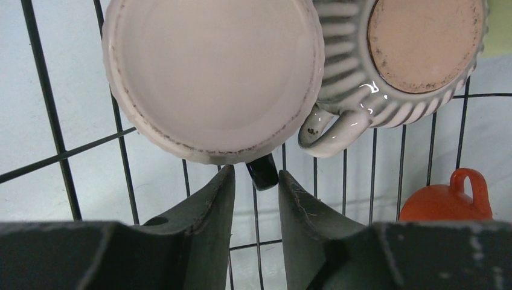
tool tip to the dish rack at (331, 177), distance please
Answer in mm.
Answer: Roughly 120mm.
